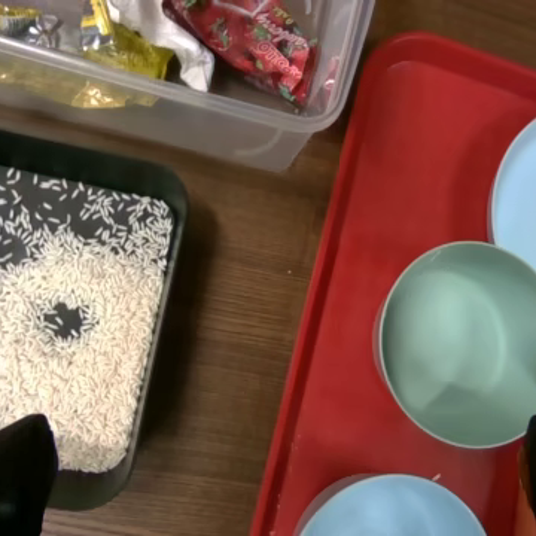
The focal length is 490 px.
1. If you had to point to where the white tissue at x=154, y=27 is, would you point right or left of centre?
left
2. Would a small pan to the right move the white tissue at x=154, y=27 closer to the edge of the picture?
yes
